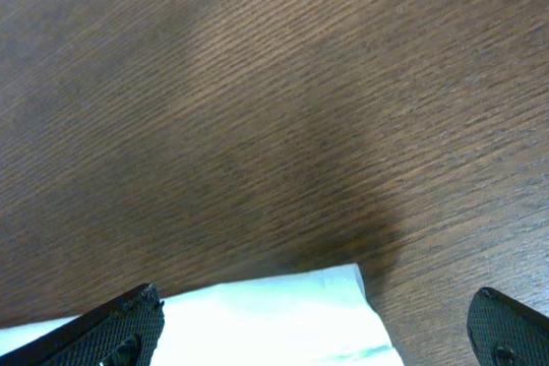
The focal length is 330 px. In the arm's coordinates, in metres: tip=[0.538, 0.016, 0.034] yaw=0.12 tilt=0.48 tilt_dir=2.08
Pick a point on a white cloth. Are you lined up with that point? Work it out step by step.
White cloth: pixel (294, 319)
Where the gripper would land: (334, 268)
Offset right in the image ≈ -0.018 m
Offset up in the image ≈ -0.023 m
Image right, in the arm's axes = (cos(yaw), sin(yaw)) = (cos(0.12), sin(0.12)) = (0.993, 0.120)
Image up, in the arm's axes = (-sin(yaw), cos(yaw)) = (-0.120, 0.993)
Move = offset right × image right + offset up × image up = -0.018 × (0.993, 0.120) + (-0.023) × (-0.120, 0.993) = (-0.015, -0.025) m
Goal = tip + move = (0.538, 0.016) + (-0.015, -0.025) = (0.523, -0.009) m
Distance to move = √((-0.015)² + (-0.025)²) = 0.029 m
Lined up (within 0.02 m)? 0.029 ≥ 0.02, so no
